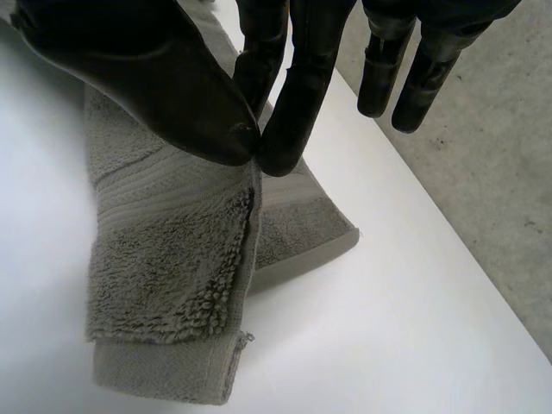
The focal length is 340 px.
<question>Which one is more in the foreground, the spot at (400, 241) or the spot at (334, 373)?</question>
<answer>spot at (334, 373)</answer>
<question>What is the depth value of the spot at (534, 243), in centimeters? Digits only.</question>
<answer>56.7</answer>
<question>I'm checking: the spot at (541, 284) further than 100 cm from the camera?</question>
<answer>no</answer>
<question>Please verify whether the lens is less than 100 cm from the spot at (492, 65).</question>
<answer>yes</answer>
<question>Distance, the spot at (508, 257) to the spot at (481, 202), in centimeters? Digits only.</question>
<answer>10.6</answer>
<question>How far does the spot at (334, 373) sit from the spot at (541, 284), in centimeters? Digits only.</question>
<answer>47.9</answer>
